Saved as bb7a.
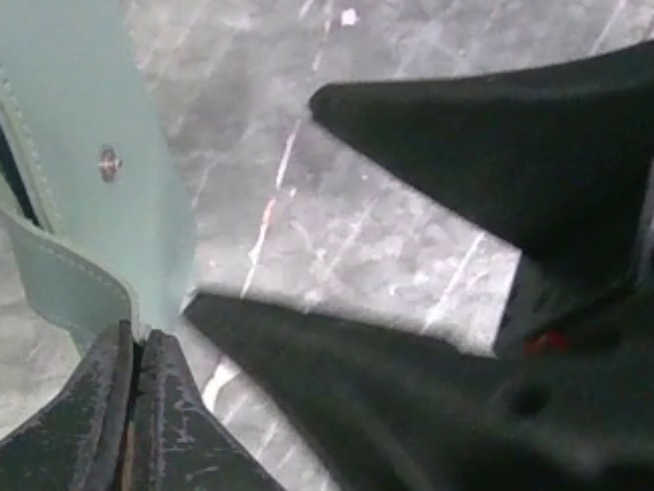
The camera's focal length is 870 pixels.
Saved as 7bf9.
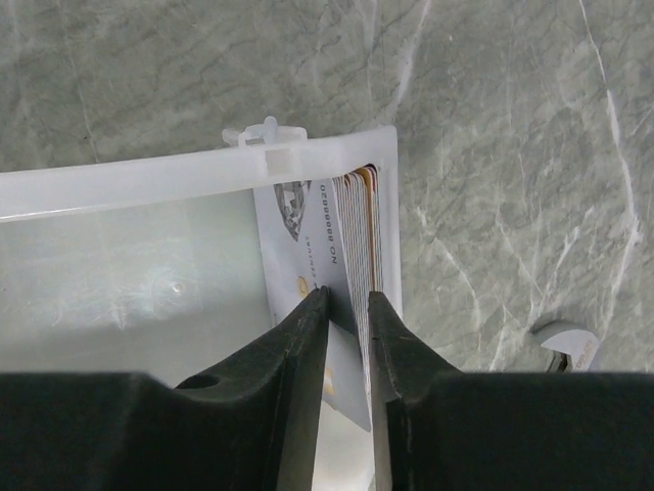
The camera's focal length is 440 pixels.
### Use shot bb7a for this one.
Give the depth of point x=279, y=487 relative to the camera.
About 8.2 centimetres

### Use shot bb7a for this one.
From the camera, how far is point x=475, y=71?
About 35.8 centimetres

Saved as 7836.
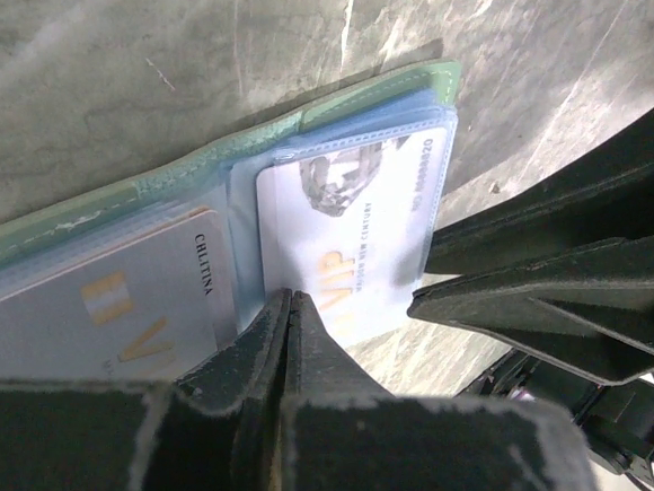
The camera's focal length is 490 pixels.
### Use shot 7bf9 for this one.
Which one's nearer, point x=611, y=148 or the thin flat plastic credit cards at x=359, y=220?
The thin flat plastic credit cards at x=359, y=220

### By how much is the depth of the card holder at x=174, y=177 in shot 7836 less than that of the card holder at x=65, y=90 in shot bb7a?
7.1 centimetres

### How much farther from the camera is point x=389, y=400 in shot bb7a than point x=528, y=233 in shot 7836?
3.0 centimetres

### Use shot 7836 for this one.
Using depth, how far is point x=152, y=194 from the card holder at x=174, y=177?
About 0.6 centimetres

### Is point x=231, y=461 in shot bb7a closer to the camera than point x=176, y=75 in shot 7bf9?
Yep

